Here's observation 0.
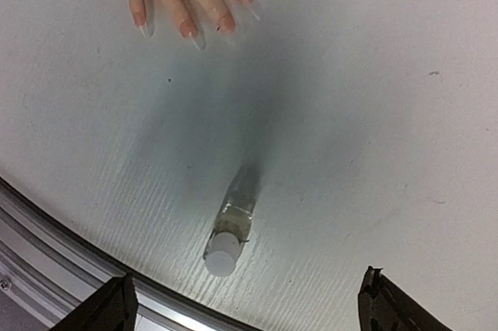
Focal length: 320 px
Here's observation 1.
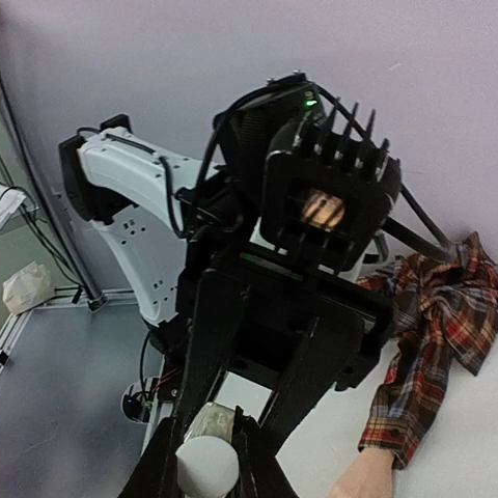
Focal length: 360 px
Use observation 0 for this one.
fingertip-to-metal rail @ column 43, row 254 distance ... 20 cm
